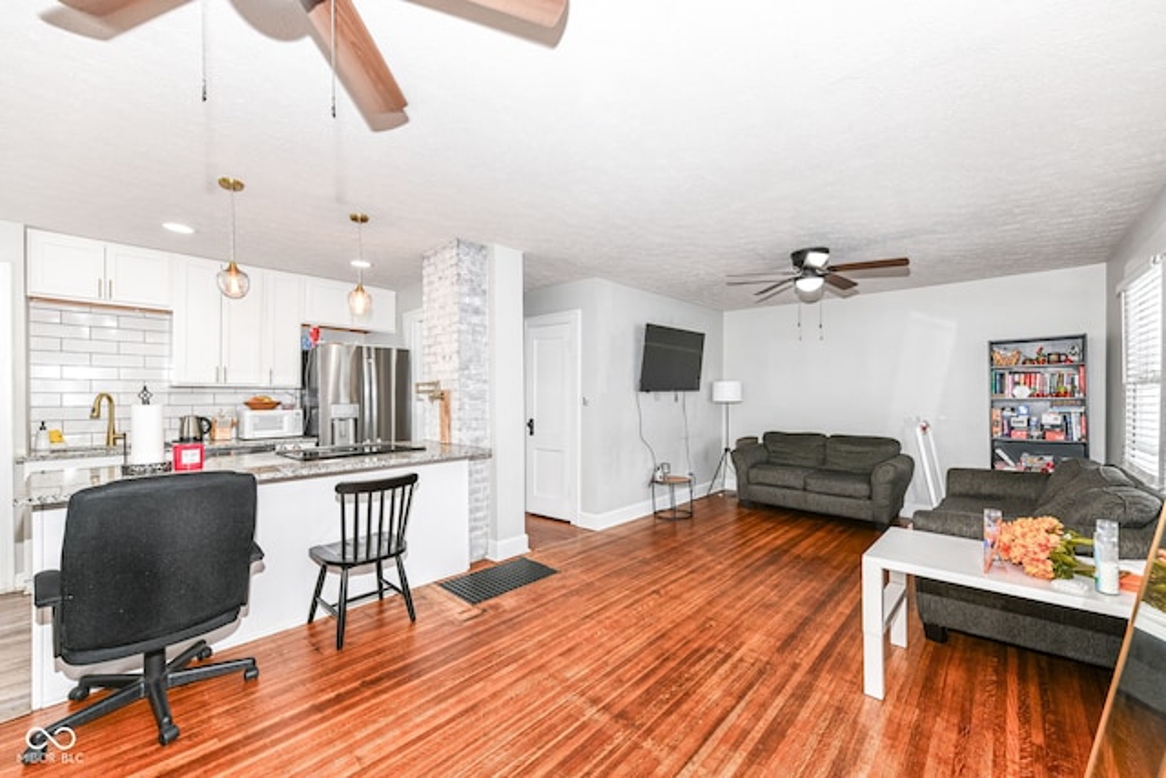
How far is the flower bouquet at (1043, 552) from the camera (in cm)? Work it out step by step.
Edges: (995, 546), (1091, 546)
Real size: about 39.0 cm
Apparent size = 1091 - 995 = 96 px
Focal length: about 500 px
Depth = focal length * real size / apparent size = 500 * 39.0 / 96 = 203.1 cm
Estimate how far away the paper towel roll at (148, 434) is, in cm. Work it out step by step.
Edges: (145, 404), (147, 465)
Real size: about 31.0 cm
Apparent size = sqrt((147 - 145)^2 + (465 - 404)^2) = 61 px
Depth = focal length * real size / apparent size = 500 * 31.0 / 61 = 254.1 cm
